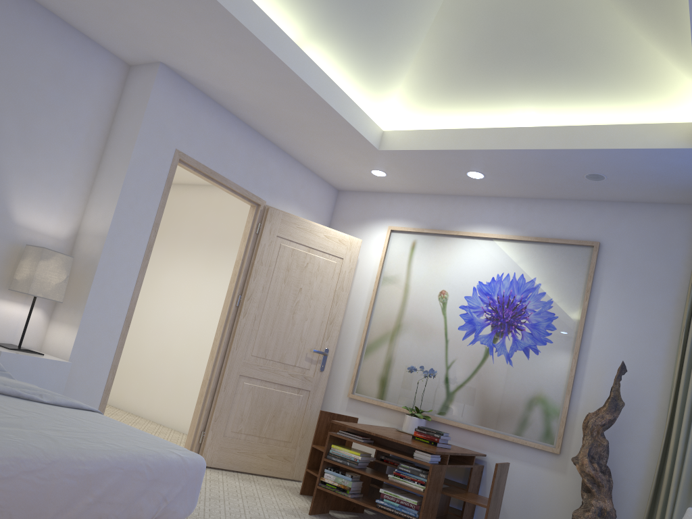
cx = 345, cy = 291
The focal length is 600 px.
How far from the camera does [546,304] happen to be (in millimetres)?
4210

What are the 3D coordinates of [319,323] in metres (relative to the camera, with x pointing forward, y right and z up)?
(4.82, -0.21, -0.26)

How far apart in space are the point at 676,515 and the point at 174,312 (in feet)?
15.4

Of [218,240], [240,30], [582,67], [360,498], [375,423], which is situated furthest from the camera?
[218,240]

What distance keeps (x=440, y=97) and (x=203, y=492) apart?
2.97 metres

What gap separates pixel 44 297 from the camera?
3322 millimetres

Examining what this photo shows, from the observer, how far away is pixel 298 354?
473 centimetres

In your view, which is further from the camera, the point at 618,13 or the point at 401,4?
the point at 401,4

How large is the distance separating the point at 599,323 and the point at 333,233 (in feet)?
6.94

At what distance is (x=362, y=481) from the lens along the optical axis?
4169mm

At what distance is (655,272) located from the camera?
12.8 ft

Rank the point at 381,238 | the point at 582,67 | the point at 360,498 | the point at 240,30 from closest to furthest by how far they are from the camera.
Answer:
the point at 240,30, the point at 582,67, the point at 360,498, the point at 381,238

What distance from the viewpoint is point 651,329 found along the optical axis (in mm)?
3835

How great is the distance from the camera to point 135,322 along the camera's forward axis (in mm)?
6456

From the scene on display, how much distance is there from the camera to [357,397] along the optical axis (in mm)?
4792

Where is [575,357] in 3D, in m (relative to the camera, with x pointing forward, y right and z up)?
(4.01, 1.54, -0.44)

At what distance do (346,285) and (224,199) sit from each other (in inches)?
79.2

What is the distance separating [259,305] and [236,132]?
1.30 metres

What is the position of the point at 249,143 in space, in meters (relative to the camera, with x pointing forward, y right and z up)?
(4.44, -0.72, 1.10)

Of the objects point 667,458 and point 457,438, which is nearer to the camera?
point 667,458

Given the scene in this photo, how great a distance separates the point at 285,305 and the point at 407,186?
1383 millimetres

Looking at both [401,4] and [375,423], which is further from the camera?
[375,423]

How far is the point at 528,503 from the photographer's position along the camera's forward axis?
396 centimetres
